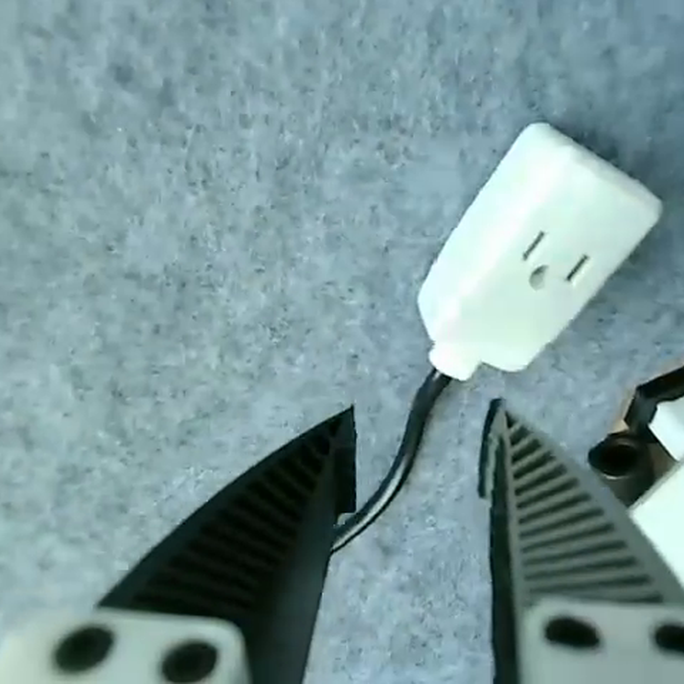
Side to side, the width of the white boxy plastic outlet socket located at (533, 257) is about 0.03 meters.
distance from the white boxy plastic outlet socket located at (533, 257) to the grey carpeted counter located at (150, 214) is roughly 0.08 meters
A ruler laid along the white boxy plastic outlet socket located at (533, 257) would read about 0.06 meters.
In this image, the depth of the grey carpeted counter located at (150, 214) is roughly 0.13 meters.
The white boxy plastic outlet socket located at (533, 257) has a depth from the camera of 0.13 meters.
